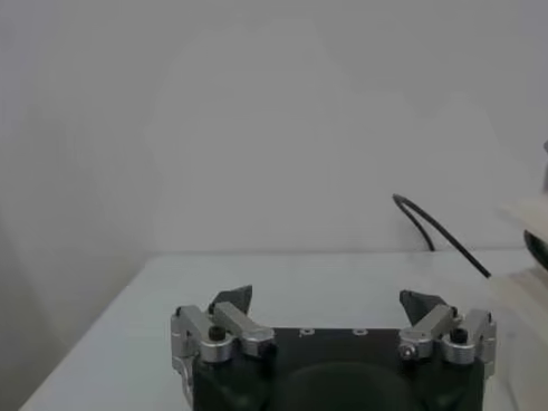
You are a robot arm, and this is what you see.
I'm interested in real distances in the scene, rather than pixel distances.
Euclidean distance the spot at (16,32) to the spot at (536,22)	68 cm
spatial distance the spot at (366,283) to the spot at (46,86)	51 cm
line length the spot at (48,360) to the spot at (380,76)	71 cm
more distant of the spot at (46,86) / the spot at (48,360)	the spot at (48,360)
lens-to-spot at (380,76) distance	49 cm
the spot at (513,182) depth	53 cm
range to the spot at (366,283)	48 cm
